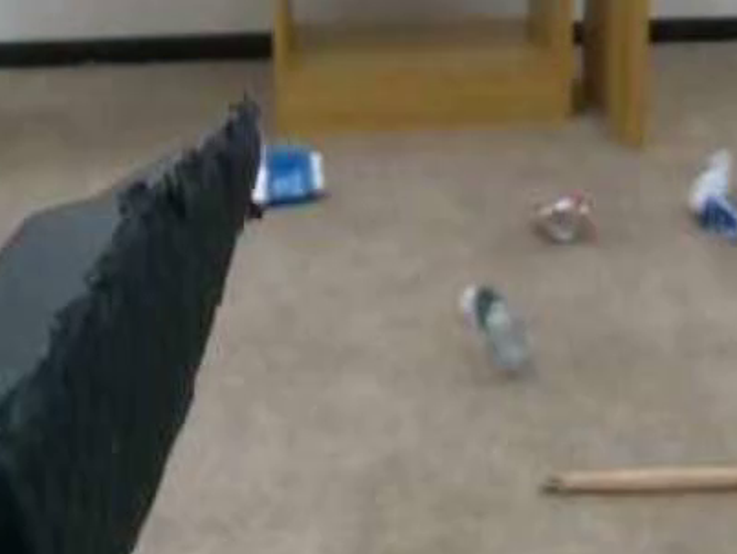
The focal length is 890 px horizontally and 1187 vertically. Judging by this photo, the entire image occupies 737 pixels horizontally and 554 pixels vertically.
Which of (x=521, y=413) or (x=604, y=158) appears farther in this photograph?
(x=604, y=158)

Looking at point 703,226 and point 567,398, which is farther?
point 703,226

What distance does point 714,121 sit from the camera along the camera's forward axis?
1691 mm

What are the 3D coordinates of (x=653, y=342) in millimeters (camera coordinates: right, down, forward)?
(357, 64, 1077)

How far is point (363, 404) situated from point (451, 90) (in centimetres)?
80.3

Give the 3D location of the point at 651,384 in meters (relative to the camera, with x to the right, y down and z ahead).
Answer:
(0.332, 0.097, 1.009)

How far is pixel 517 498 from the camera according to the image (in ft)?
2.903

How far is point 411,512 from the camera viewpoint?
2.898ft

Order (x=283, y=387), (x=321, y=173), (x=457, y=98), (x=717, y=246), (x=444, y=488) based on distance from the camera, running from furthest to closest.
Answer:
(x=457, y=98) > (x=321, y=173) > (x=717, y=246) > (x=283, y=387) > (x=444, y=488)

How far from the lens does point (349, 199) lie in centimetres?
147.2

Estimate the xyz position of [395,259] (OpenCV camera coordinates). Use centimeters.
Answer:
(4.2, -2.0, 130.1)

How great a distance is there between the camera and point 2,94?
1.997 m

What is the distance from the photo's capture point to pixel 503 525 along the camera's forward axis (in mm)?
856

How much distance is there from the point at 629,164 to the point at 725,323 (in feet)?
1.582

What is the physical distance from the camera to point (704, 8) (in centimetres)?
214.9

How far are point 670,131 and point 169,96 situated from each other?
1.047 meters

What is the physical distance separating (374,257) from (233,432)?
356 mm

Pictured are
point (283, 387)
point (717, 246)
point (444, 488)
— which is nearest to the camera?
point (444, 488)

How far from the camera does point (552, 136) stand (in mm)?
1656

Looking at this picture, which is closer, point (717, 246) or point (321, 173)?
point (717, 246)

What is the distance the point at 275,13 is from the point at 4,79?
2.398 ft

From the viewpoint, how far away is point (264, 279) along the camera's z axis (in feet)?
4.195

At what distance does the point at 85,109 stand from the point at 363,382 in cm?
107.0
